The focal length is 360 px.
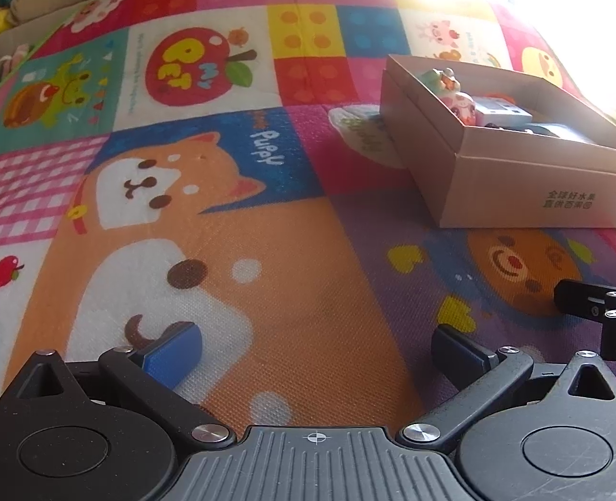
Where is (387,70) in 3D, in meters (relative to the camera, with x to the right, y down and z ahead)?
(0.073, -0.167, 0.298)

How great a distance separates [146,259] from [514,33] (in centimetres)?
68.1

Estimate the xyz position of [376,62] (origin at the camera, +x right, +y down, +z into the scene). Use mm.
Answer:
(94, -257, 437)

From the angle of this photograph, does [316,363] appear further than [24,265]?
No

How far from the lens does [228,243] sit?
0.21 meters

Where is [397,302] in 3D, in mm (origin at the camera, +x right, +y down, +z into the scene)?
(44, 26, 172)

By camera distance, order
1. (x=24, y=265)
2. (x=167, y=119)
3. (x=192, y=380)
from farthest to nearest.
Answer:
(x=167, y=119) → (x=24, y=265) → (x=192, y=380)

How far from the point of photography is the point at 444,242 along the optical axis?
20.4cm

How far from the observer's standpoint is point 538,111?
32.5 centimetres

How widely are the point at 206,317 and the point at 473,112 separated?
265 mm

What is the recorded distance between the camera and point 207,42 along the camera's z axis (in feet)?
1.32

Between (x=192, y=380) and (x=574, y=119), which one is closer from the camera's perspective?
(x=192, y=380)

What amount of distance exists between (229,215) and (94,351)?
119 mm

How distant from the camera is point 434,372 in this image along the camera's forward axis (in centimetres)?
14.1

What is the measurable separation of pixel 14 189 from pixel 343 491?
0.39 meters

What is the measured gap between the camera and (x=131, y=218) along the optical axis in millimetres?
226

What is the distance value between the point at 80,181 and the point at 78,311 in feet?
0.52

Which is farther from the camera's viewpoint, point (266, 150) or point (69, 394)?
point (266, 150)

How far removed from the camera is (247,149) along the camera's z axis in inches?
11.65

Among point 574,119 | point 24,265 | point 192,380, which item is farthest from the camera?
point 574,119

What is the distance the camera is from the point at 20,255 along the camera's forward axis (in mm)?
196

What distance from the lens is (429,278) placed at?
182 millimetres

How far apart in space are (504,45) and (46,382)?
0.70 metres
